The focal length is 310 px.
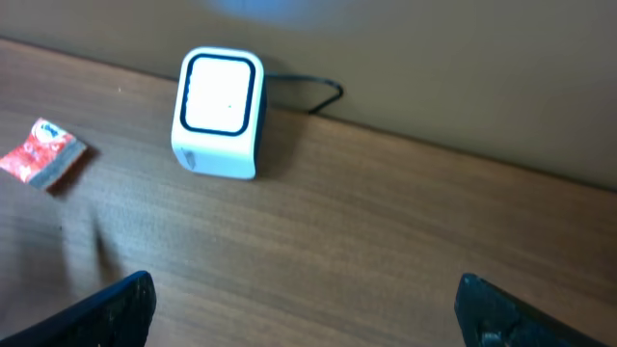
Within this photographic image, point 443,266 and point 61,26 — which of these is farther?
point 61,26

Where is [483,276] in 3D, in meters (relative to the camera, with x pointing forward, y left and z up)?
(0.337, -0.193, -0.112)

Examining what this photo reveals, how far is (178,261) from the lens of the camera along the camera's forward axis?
335 millimetres

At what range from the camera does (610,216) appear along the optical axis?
0.366 m

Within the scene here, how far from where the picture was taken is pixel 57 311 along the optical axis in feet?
1.031

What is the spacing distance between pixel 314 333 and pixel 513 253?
9.33 inches

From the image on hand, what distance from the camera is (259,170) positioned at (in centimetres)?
37.8

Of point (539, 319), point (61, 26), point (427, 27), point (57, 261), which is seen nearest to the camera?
point (539, 319)

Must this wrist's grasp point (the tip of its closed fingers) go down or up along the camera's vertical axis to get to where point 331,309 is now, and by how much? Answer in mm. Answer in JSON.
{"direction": "down", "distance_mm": 106}

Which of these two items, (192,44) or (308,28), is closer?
(308,28)

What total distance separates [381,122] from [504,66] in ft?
0.513

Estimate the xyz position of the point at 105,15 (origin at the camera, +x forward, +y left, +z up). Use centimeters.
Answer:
(36.6, 23.7, 18.6)

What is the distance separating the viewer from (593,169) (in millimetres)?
375

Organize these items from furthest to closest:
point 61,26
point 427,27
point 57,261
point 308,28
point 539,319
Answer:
point 61,26 → point 57,261 → point 308,28 → point 427,27 → point 539,319

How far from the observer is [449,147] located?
40.0 cm

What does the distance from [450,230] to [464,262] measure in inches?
1.43

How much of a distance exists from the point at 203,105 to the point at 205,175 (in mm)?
89

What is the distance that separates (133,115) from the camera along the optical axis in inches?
15.90

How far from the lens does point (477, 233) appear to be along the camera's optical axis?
0.354 metres

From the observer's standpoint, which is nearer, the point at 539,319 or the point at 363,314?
the point at 539,319

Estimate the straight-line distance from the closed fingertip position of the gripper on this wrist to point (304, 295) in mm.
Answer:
249

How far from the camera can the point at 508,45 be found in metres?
0.262

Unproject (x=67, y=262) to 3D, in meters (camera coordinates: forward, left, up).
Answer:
(0.332, 0.256, -0.097)

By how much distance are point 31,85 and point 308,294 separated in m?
0.458

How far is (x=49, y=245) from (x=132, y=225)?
0.293 feet

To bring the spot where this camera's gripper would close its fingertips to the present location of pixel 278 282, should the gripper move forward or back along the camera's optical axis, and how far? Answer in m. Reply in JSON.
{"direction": "forward", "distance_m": 0.235}

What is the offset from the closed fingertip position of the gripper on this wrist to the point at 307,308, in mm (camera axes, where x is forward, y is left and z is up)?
(226, -2, -105)
